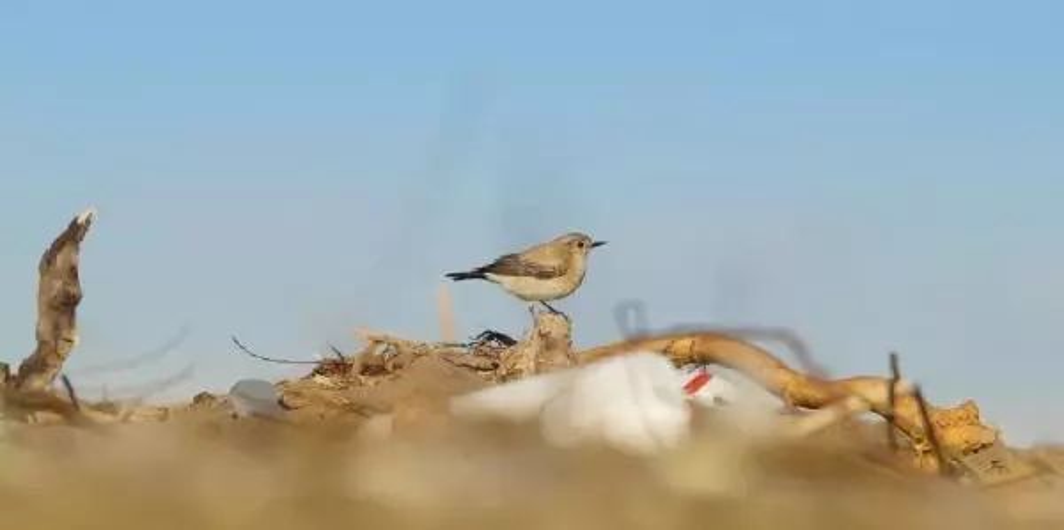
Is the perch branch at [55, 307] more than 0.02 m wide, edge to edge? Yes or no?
yes
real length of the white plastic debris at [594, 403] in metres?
~0.2 m
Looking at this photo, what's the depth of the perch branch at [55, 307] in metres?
~2.2 m
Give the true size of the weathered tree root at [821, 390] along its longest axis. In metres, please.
~0.4 m
